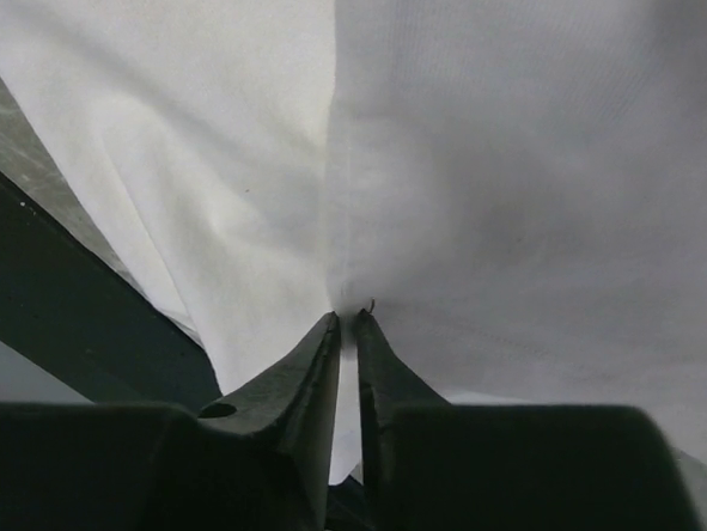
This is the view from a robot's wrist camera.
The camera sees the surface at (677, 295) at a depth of 11.9 centimeters.
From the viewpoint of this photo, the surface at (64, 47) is 12.3 centimeters away.
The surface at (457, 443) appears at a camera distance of 3.2 centimeters.
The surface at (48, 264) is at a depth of 20.1 centimeters.
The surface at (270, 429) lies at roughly 6.2 centimeters from the camera.
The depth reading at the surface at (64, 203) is 17.5 centimeters.
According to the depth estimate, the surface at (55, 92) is 13.3 centimeters from the camera.
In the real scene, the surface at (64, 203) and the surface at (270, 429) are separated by 15.5 centimeters, point to point.
